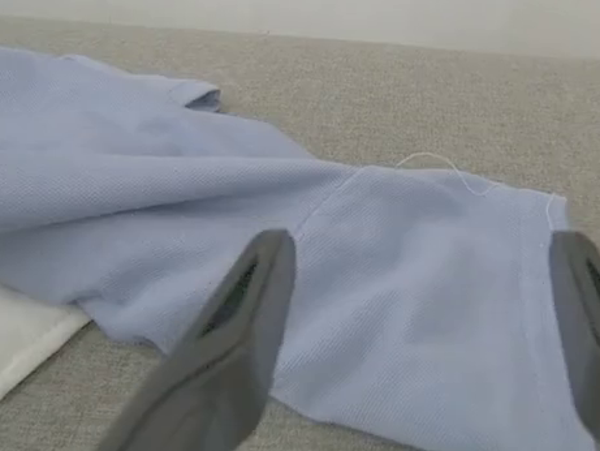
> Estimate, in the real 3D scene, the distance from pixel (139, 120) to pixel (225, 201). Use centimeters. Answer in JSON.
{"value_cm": 6.1}
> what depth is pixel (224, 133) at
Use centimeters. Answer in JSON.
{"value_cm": 27.4}
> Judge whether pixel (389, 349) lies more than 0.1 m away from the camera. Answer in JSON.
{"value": true}
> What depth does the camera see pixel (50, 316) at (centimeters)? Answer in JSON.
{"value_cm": 24.5}
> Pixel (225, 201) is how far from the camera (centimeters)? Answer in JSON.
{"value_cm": 23.7}
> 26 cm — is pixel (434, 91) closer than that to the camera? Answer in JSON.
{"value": false}
